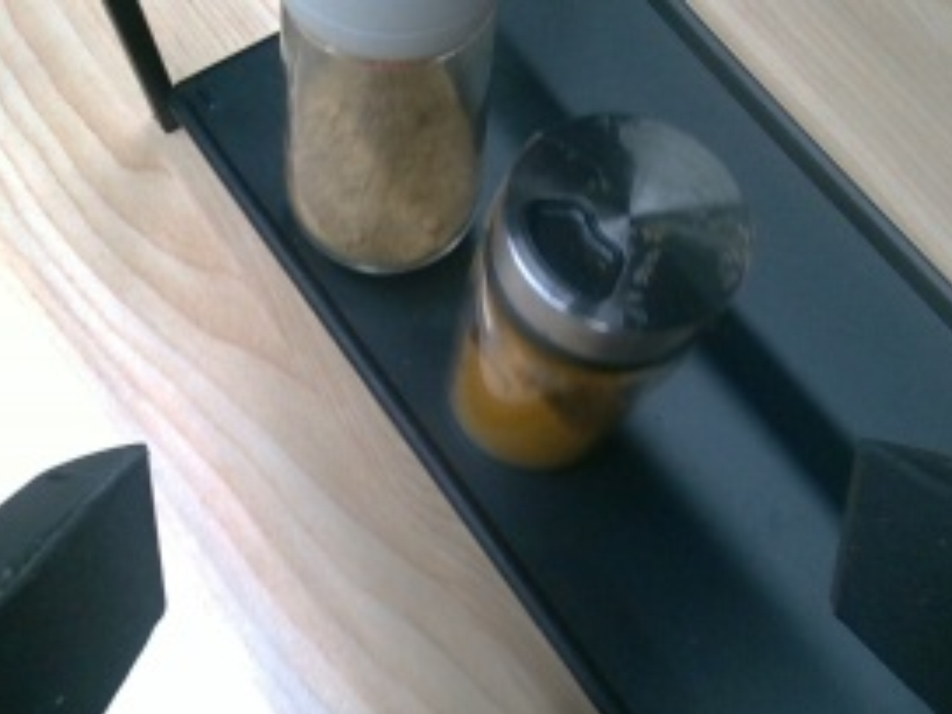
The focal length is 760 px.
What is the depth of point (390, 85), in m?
0.219
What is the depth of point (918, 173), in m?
0.339
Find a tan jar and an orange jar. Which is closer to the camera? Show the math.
Tan jar: at (386, 120), depth ≈ 22.8 cm
Orange jar: at (596, 292), depth ≈ 16.7 cm
Compare the depths: 16.7 < 22.8
Closer: orange jar
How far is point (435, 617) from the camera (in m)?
0.267
